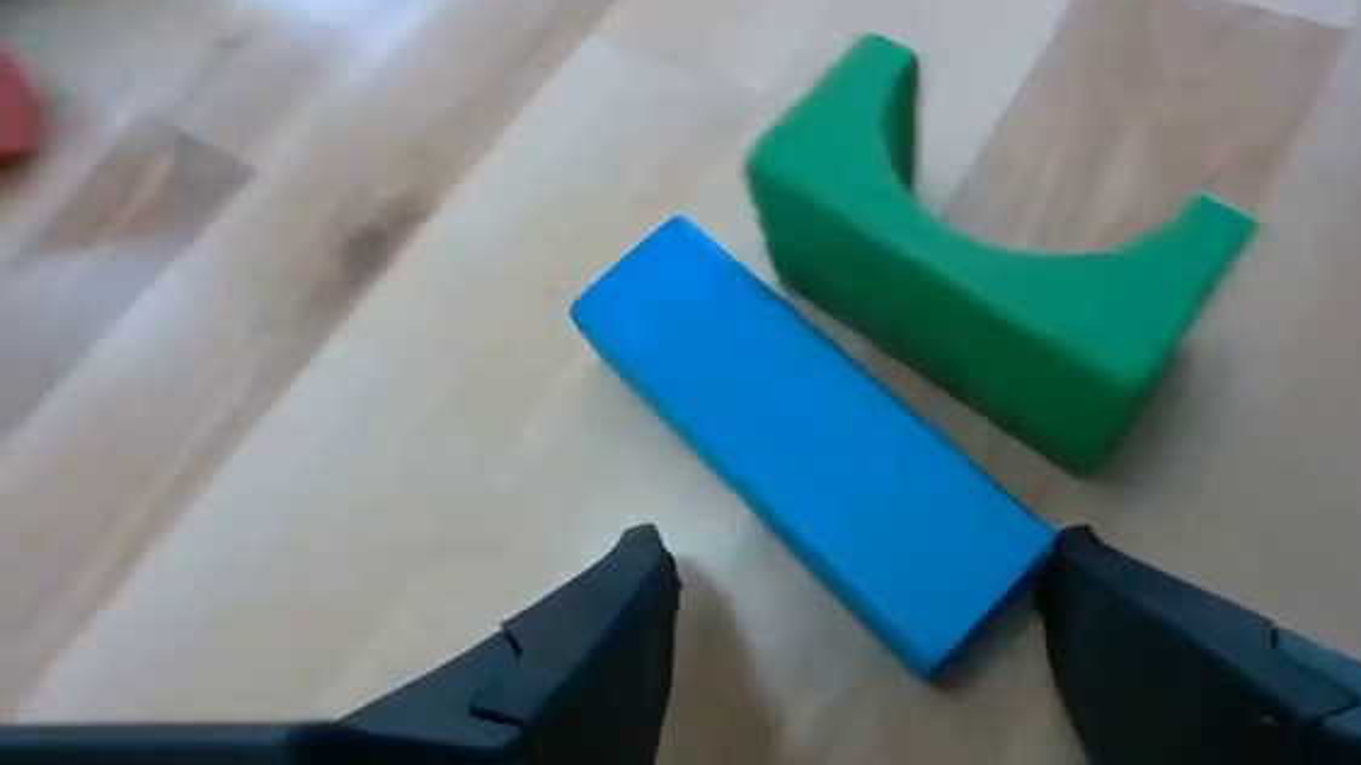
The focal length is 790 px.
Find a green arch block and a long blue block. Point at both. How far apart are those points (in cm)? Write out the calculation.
Green arch block: pixel (1042, 332), depth ≈ 8.7 cm
Long blue block: pixel (889, 514), depth ≈ 9.6 cm
Gap across the image ≈ 2.6 cm
Depth gap = 9.6 - 8.7 = 0.9 cm
Total distance = sqrt(gap across the image^2 + depth gap^2) = sqrt(2.6^2 + 0.9^2) = 2.8 cm
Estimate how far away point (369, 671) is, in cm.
11.5
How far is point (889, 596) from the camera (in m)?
0.092
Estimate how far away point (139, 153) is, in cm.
16.1
